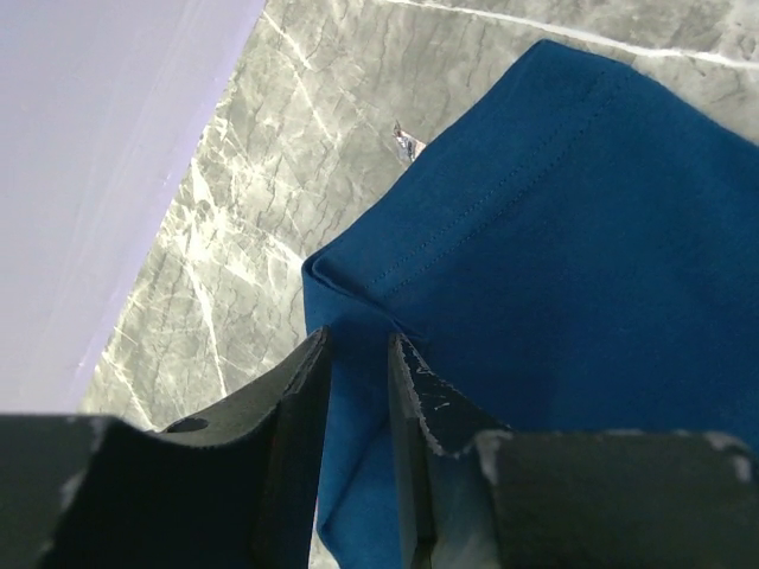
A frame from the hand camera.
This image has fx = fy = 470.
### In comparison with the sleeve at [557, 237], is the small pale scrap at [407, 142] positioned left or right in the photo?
Left.

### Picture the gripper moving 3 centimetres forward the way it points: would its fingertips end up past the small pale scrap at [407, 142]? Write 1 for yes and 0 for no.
0

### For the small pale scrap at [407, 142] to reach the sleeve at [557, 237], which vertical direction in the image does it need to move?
Down.

